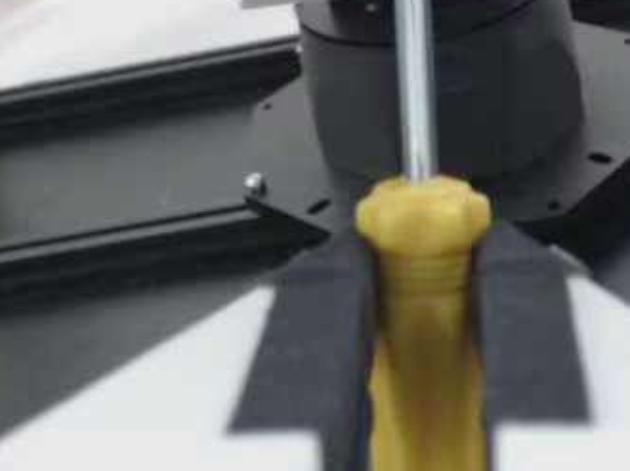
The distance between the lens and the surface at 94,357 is 54.5 centimeters.
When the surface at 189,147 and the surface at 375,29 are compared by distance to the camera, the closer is the surface at 375,29.
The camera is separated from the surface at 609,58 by 61.9 centimeters.
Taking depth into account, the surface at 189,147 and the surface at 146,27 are 15.2 centimeters apart.
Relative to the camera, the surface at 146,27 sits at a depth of 80.3 centimeters.
